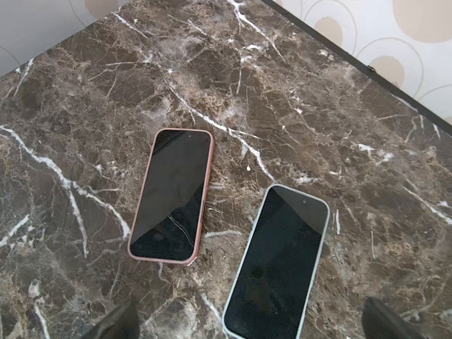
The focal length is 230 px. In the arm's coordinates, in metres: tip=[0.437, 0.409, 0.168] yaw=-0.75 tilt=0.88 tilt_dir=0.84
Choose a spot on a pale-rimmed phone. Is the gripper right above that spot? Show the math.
Pale-rimmed phone: at (277, 268)
Going straight down, the gripper lands at: (251, 297)
Gap right in the picture ≈ 0.027 m
Gap up in the picture ≈ 0.025 m
Picture right, in the arm's axes = (cos(yaw), sin(yaw)) = (cos(-0.75), sin(-0.75)) = (0.732, -0.682)
Picture up, in the arm's axes = (-sin(yaw), cos(yaw)) = (0.682, 0.732)
Move = gap right × picture right + gap up × picture up = 0.027 × (0.732, -0.682) + 0.025 × (0.682, 0.732) = (0.037, 0.000) m
Goal = tip + move = (0.437, 0.409) + (0.037, 0.000) = (0.474, 0.409) m
Length of the move = √(0.037² + 0.000²) = 0.037 m
Lined up (within 0.02 m)? 0.037 ≥ 0.02, so no
